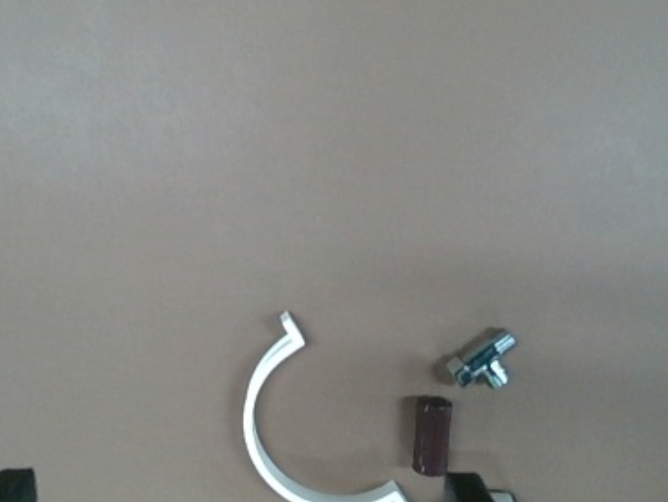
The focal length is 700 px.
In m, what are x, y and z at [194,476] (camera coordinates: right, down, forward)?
(-0.122, 0.196, 0.596)

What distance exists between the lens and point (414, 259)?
0.588 metres

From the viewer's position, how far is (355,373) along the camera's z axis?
1.954 ft

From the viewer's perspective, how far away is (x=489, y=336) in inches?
23.57

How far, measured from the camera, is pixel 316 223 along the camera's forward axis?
580 millimetres

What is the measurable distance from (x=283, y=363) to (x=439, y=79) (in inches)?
10.56

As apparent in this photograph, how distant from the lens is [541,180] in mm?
587

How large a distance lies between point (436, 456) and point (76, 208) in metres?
0.364

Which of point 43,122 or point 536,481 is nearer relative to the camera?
point 43,122

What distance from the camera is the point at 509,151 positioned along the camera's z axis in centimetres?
58.3

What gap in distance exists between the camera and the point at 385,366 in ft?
1.957

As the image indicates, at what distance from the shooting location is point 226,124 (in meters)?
0.566

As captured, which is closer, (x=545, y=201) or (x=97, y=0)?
(x=97, y=0)

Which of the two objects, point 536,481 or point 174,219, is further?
point 536,481

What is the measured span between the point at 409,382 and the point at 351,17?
30.8 centimetres

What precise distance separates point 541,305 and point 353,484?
0.223 meters

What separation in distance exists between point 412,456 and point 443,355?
9.1 cm

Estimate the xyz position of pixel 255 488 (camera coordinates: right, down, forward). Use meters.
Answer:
(-0.069, 0.207, 0.601)

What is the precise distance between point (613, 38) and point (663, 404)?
311 mm

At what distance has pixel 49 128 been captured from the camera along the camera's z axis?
557mm

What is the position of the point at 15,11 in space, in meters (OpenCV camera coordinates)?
(-0.260, -0.195, 0.545)
